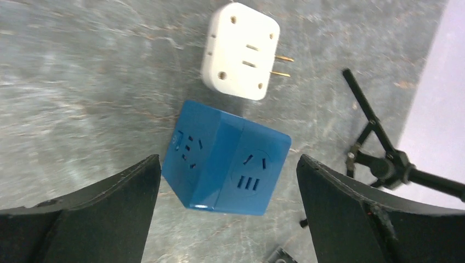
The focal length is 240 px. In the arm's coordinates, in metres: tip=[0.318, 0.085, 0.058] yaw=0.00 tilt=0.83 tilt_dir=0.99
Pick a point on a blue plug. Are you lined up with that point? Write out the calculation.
Blue plug: at (226, 153)
Spot straight below the gripper: (228, 158)
Gap right in the picture ≈ -0.009 m
Gap up in the picture ≈ 0.009 m
Picture right, in the arm's axes = (cos(yaw), sin(yaw)) = (cos(0.00), sin(0.00)) = (1.000, 0.000)
Picture up, in the arm's axes = (-sin(yaw), cos(yaw)) = (0.000, 1.000)
Move = gap right * picture right + gap up * picture up = -0.009 * (1.000, 0.000) + 0.009 * (0.000, 1.000) = (-0.009, 0.009) m
Target = tip + move = (0.318, 0.085) + (-0.009, 0.009) = (0.309, 0.094) m
Distance to move = sqrt((-0.009)^2 + 0.009^2) = 0.013 m
Lined up (within 0.02 m)? 0.013 < 0.02, so yes
